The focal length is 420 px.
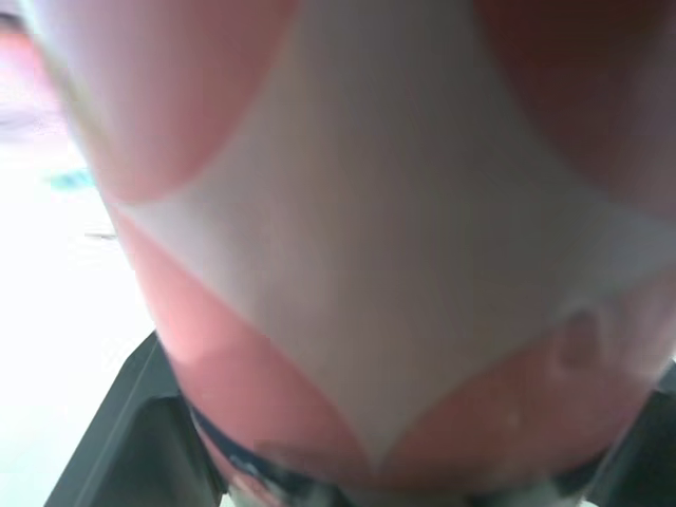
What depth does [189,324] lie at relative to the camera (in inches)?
2.31

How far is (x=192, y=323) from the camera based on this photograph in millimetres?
58

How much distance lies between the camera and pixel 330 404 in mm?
57

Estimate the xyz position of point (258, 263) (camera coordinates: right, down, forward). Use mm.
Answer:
(-9, 1, 50)

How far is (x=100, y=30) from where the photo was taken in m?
0.04

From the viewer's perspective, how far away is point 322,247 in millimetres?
47

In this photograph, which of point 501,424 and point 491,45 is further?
point 501,424

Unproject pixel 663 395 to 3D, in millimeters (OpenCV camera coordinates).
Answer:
(47, 21, 59)

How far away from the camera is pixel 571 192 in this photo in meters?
0.04

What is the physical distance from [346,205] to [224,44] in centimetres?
2.0

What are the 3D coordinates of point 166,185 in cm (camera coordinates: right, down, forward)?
(-2.1, -0.8, 5.0)

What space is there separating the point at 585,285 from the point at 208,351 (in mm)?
50

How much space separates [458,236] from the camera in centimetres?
4.4

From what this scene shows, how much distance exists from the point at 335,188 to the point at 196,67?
0.73 inches

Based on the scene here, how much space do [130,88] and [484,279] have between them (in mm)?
45

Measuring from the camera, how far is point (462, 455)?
6.0 centimetres

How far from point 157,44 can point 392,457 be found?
0.198 feet

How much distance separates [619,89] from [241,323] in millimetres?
50

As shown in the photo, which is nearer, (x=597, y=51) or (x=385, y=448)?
(x=597, y=51)

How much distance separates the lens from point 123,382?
0.06 m
